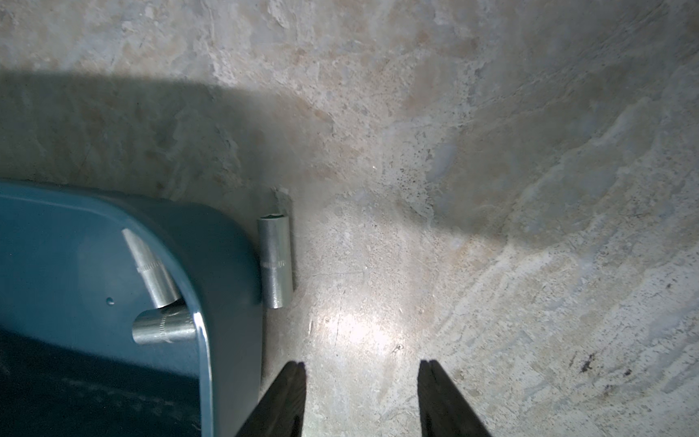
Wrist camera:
line length the surface at (76, 335) to the outer socket @ (274, 266) (m) ... 0.163
sensor-to-outer socket @ (274, 266) distance (m) ... 0.143
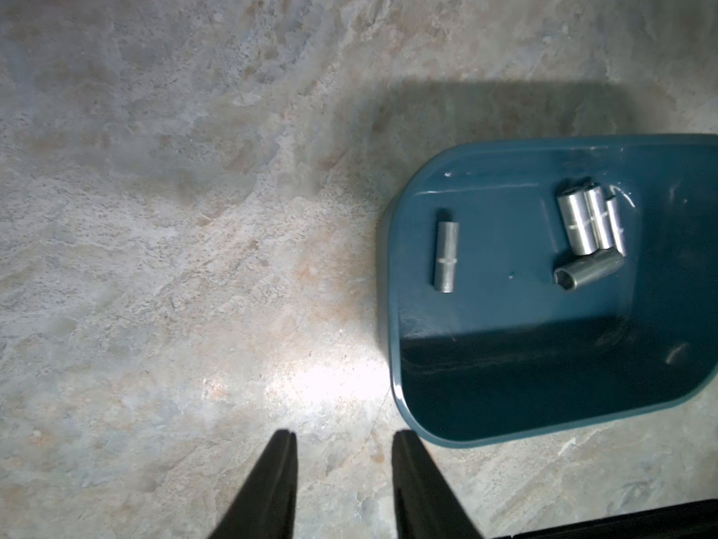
line length the bare marble tabletop @ (128, 233) to the surface at (253, 461) (m) ... 0.176
sensor-to-bare marble tabletop @ (128, 233) distance (m) ... 0.185
